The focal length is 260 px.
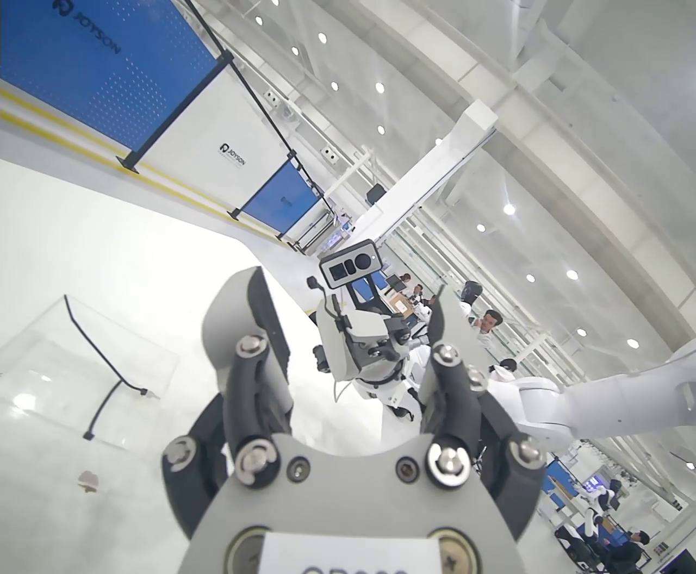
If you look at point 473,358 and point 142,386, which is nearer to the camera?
point 473,358

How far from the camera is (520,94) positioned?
3314mm

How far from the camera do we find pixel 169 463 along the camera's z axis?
2.59 inches

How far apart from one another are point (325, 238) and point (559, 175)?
12.896ft

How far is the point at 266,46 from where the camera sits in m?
4.896

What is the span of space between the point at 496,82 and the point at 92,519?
4.760 meters

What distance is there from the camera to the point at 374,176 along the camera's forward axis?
5421 millimetres

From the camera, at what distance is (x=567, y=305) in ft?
16.209

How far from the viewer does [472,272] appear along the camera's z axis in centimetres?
557.2

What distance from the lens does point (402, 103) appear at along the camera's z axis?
4.337 meters

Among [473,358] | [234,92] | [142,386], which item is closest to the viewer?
[473,358]

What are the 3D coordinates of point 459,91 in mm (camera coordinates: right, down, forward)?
(1480, -2748, 3525)

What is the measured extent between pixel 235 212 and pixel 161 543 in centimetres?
358.6

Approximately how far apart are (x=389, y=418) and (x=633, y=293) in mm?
4759

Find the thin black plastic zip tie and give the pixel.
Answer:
[92, 345]

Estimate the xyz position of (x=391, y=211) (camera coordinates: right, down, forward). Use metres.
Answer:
(0.541, -1.077, 3.682)

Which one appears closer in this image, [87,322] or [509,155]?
[87,322]

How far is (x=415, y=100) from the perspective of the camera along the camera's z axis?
4.154 metres
